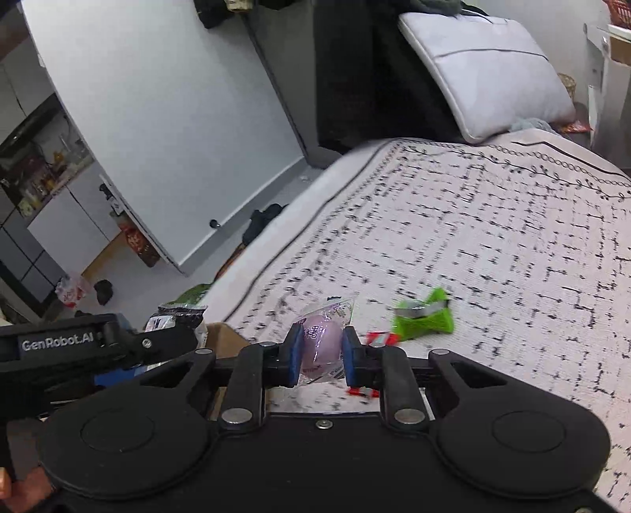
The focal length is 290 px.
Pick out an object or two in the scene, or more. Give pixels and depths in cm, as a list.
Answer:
- purple pouch (320,341): 12.6 cm
- bedspread (493,221): 31.2 cm

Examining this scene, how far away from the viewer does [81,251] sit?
1735 millimetres

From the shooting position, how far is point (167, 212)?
1150mm

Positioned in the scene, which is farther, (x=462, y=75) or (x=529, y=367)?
(x=462, y=75)

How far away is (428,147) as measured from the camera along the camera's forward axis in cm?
45.5

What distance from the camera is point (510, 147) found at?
361 millimetres

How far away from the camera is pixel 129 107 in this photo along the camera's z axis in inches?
34.28

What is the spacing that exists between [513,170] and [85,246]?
2574 mm

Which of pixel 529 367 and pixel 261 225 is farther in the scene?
pixel 261 225

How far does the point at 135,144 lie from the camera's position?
949 mm

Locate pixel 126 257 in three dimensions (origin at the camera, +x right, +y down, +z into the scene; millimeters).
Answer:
(-1390, -26, 1737)

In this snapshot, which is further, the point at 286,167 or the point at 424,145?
the point at 286,167

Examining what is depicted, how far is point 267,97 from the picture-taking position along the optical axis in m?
1.296

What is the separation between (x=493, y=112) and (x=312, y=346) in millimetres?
475

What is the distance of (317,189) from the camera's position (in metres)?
0.495

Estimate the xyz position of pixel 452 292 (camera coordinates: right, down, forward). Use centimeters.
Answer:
(13.0, 3.2, 27.8)

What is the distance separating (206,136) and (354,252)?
1.119 metres

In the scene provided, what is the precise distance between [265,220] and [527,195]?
1.069 m
